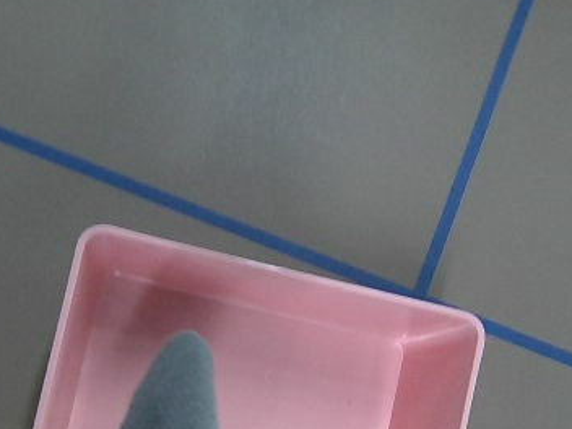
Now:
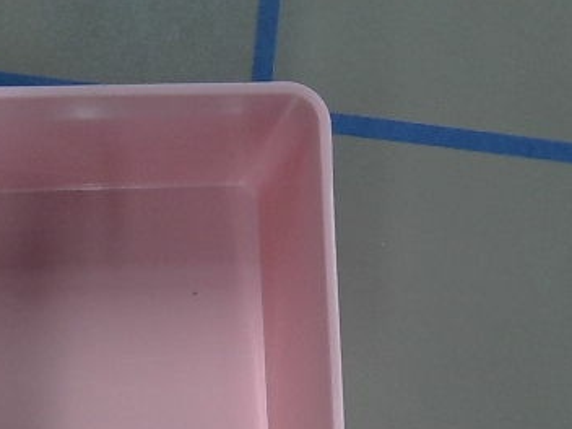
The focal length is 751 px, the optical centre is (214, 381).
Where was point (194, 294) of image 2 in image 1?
[347, 403]
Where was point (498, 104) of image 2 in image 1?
[571, 332]
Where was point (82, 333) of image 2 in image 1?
[269, 410]
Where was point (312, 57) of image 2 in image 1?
[460, 271]
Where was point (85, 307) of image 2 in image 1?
[276, 393]
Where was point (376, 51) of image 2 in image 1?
[502, 278]
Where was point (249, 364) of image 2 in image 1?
out of view
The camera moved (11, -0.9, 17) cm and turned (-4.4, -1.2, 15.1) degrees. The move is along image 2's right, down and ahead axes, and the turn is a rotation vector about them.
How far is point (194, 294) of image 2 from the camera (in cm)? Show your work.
Same point in image 1: (347, 403)
Lens distortion: small
With the camera's turn undone = (347, 403) rotated by (4.4, 1.2, -15.1) degrees = (357, 308)
Disparity in x = 357 - 194 = 163 px
Pixels from centre = 357 - 214 = 143 px
Depth = (focal length * move right - pixels from centre * move ahead) / disparity = (751 * 11 - 143 * 17) / 163 = (8261 - 2431) / 163 = 5830 / 163 = 35.8 cm
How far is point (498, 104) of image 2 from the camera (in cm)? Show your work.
Same point in image 1: (571, 332)
Lens distortion: small
With the camera's turn undone = (571, 332) rotated by (4.4, 1.2, -15.1) degrees = (562, 178)
Disparity in y = 178 - 104 = 74 px
Pixels from centre = 178 - 381 = -203 px
Depth = (focal length * move down - pixels from centre * move ahead) / disparity = (751 * (-0.9) - (-203) * 17) / 74 = (-675.9 - (-3451)) / 74 = 2775.1 / 74 = 37.5 cm
